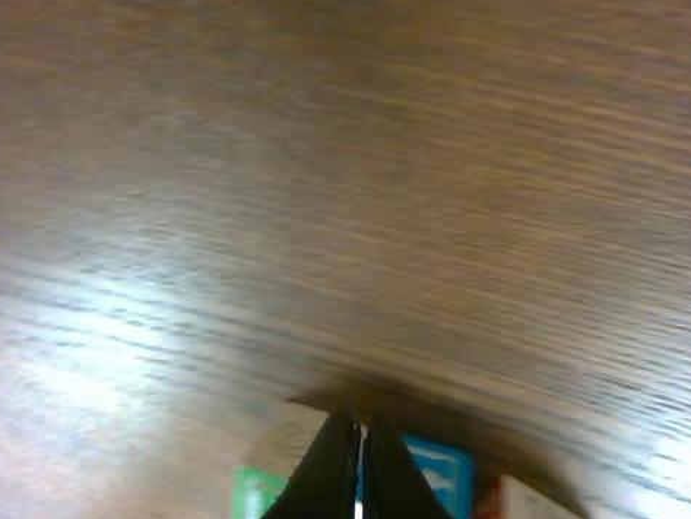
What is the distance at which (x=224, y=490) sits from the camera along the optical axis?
0.561 ft

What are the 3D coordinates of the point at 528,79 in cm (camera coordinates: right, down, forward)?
(4.1, -4.0, 10.5)

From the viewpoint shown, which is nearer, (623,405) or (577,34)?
(577,34)

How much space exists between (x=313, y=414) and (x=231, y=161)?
79 millimetres

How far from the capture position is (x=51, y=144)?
147mm

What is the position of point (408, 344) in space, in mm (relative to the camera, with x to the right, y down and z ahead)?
(18, 24, 133)

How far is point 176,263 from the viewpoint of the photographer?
0.483 ft

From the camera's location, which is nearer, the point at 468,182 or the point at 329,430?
the point at 329,430

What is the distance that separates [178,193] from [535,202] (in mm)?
98

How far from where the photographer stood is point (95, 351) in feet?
0.553

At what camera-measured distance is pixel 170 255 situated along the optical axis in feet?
0.482

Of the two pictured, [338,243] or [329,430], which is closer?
[329,430]

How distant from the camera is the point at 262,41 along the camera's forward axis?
11.9cm

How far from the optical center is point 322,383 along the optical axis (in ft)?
0.475

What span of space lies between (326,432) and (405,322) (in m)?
0.056

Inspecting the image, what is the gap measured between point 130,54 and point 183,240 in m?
0.053

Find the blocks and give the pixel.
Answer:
(437, 475)

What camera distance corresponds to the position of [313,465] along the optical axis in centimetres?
6.8
